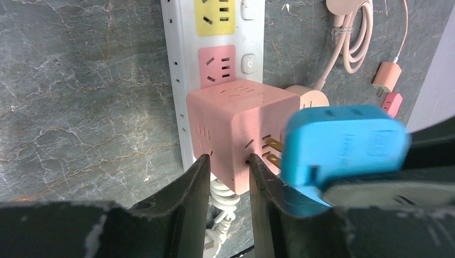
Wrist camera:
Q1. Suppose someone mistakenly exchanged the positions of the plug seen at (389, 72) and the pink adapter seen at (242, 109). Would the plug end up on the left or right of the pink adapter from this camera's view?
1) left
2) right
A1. 1)

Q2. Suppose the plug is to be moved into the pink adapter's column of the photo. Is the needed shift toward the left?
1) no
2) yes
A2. 2)

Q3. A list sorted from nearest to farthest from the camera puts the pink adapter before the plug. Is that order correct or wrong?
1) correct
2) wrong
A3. 1)

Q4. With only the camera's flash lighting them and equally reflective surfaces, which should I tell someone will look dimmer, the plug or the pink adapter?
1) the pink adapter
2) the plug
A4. 2)

